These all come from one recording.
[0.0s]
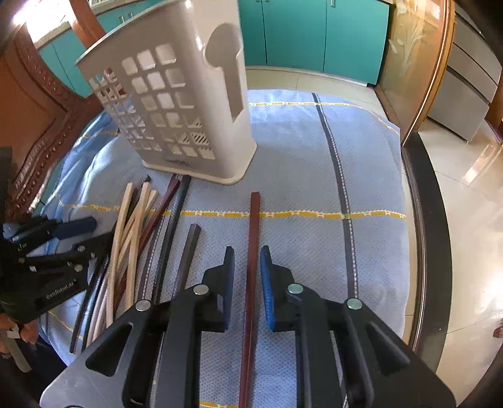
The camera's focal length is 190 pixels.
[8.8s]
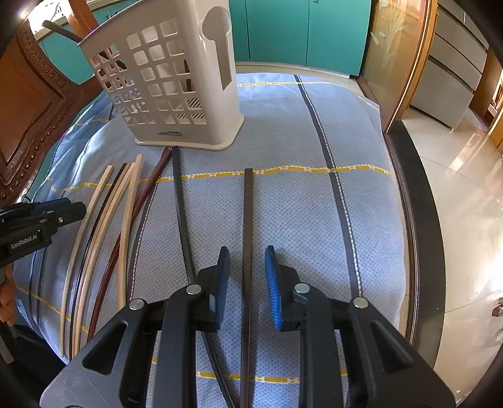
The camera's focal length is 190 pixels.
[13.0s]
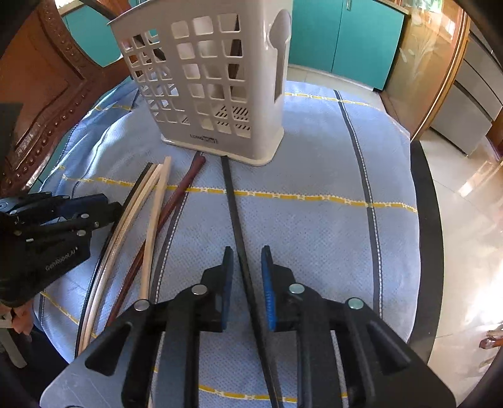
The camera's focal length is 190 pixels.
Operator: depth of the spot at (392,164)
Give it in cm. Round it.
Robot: 17cm
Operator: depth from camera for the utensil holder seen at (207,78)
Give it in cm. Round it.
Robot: 11cm
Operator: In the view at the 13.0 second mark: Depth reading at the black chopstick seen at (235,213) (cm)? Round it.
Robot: 15cm
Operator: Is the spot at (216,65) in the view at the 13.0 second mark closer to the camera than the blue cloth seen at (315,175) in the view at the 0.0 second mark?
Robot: Yes
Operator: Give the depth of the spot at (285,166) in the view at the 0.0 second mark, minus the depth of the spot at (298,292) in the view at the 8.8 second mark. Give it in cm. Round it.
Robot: 10cm
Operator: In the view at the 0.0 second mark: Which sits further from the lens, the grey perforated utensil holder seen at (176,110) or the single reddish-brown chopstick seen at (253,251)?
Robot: The single reddish-brown chopstick
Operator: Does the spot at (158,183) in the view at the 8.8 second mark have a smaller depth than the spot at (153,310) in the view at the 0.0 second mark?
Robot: No
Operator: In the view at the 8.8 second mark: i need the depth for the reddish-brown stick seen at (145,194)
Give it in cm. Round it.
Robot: 16cm
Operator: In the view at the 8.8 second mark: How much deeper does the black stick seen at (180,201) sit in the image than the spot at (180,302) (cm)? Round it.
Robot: 9cm
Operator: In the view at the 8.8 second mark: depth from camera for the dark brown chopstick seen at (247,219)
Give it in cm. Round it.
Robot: 14cm
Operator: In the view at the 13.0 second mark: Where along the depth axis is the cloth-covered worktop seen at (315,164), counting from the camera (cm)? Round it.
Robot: 17cm
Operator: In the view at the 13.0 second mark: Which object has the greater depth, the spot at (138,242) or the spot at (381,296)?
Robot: The spot at (138,242)
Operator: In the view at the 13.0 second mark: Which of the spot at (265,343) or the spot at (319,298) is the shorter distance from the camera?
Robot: The spot at (319,298)
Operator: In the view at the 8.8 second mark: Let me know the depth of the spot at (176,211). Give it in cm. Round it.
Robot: 15cm
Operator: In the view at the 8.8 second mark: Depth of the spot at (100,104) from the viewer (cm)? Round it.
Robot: 23cm
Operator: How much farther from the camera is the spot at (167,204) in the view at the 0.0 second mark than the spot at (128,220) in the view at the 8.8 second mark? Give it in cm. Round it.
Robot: 3cm
